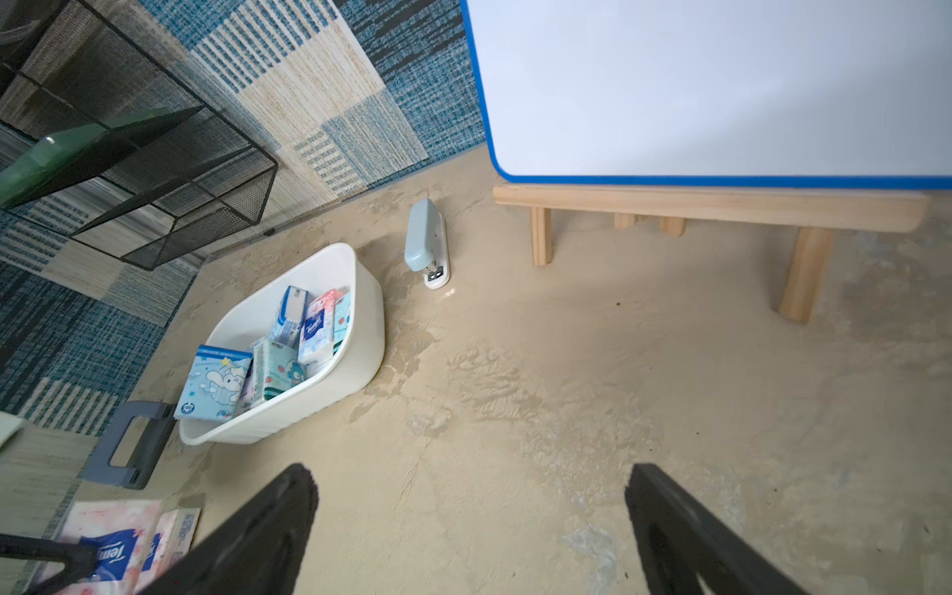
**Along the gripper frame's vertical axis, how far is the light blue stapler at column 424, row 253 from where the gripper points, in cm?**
down by 3 centimeters

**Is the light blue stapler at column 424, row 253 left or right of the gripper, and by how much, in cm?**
left by 5 centimeters

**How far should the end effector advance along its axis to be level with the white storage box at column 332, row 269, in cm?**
32 centimeters

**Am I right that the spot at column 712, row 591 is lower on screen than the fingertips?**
yes

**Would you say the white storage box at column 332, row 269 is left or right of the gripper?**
left

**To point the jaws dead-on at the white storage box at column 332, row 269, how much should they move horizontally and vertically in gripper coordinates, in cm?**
left by 17 centimeters, down by 7 centimeters

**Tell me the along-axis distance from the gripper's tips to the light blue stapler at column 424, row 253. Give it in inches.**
10 inches

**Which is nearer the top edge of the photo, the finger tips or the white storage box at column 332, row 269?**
the white storage box at column 332, row 269

